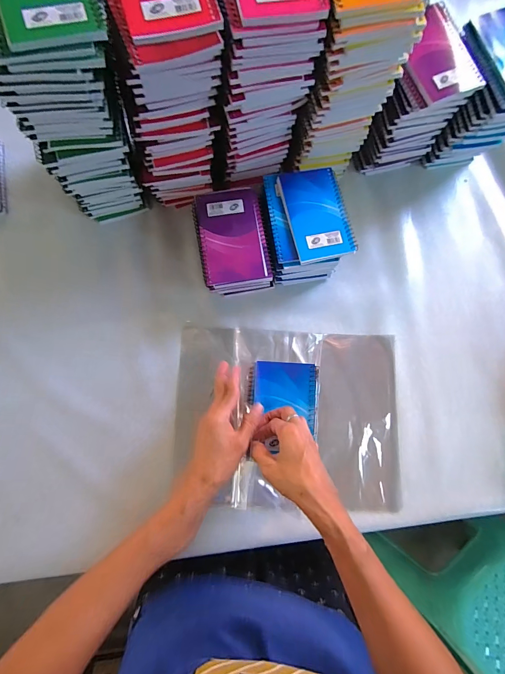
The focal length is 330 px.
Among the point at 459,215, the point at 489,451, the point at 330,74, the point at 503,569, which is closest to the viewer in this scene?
the point at 330,74

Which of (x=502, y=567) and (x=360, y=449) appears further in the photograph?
(x=502, y=567)

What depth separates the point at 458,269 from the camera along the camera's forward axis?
1.802 ft

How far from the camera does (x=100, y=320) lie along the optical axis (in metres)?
0.510

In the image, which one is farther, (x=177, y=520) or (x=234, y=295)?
(x=234, y=295)

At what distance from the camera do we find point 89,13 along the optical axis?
0.948ft

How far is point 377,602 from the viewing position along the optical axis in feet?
0.925

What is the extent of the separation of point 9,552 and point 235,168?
62.9cm

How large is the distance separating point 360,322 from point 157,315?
1.043 ft

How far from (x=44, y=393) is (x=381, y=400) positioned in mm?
503

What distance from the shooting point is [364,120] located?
45.1cm

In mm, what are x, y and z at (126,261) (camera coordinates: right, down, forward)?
(-201, -120, 530)

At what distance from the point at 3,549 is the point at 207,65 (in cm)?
64.7

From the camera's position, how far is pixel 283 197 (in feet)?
1.549

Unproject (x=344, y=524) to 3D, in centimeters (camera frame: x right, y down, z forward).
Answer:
(8.5, 17.3, 30.6)

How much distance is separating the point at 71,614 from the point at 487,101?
0.752 metres

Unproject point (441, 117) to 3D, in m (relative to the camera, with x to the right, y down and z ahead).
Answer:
(0.270, -0.315, 0.475)

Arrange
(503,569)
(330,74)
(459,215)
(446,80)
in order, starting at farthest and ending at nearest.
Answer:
(503,569) > (459,215) > (446,80) > (330,74)

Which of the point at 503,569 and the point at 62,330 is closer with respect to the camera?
the point at 62,330

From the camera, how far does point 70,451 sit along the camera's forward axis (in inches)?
19.27

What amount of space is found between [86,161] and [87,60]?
138 mm

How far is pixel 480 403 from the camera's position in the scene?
0.516 m

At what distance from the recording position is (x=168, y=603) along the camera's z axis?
0.438 m
